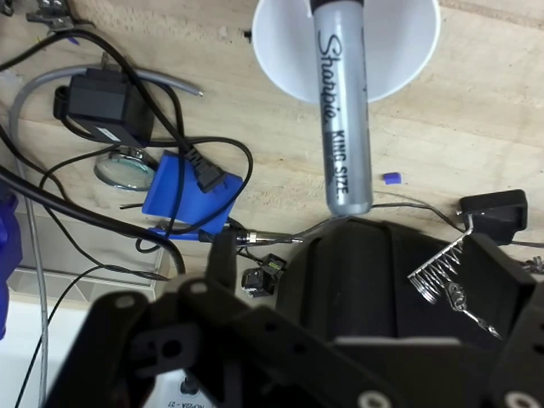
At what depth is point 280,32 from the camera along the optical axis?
0.532 feet

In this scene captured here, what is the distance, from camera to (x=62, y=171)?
0.423m

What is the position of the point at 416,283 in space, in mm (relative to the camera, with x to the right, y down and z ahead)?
(134, 74, 385)

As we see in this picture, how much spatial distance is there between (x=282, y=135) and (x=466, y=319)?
231mm

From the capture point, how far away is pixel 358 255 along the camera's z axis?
0.406m

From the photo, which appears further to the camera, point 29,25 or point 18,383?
point 18,383

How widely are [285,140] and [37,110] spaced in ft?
0.682

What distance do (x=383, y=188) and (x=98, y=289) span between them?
0.390m

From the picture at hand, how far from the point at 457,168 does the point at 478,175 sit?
23 mm

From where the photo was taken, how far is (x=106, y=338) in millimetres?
93

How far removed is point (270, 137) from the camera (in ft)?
1.136

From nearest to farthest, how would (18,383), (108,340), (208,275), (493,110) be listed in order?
(108,340), (208,275), (493,110), (18,383)

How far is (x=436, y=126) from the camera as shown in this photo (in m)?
0.317

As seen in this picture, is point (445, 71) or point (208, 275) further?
point (445, 71)

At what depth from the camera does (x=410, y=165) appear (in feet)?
1.186

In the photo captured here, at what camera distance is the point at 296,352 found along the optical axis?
0.276 ft

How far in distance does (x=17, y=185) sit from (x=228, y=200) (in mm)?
184

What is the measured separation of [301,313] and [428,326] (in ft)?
0.408

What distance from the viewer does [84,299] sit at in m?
0.577

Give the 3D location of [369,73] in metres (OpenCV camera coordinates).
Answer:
(0.041, -0.055, 0.177)

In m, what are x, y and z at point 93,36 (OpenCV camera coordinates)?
(-0.112, -0.105, 0.262)

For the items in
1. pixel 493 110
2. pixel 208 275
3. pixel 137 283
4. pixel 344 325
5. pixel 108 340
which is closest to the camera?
pixel 108 340

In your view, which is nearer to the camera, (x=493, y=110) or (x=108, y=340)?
(x=108, y=340)
